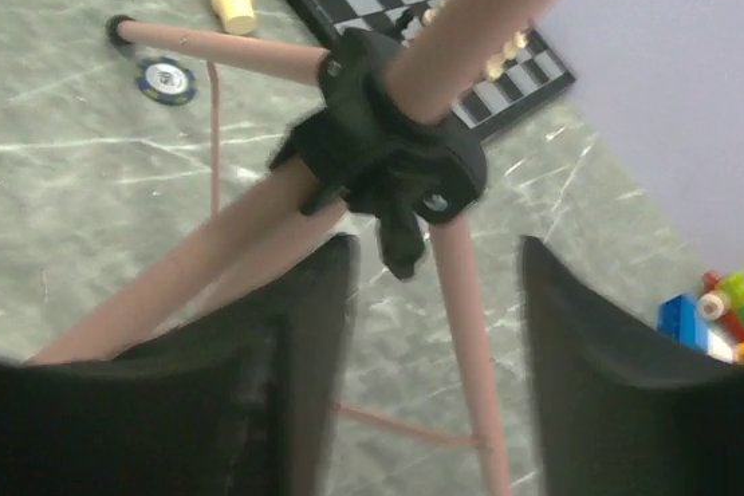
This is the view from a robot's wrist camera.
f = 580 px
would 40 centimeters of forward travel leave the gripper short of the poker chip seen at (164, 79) no
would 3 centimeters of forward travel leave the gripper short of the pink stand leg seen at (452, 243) no
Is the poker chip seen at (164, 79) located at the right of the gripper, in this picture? no
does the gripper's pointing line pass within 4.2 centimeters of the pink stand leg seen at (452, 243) yes
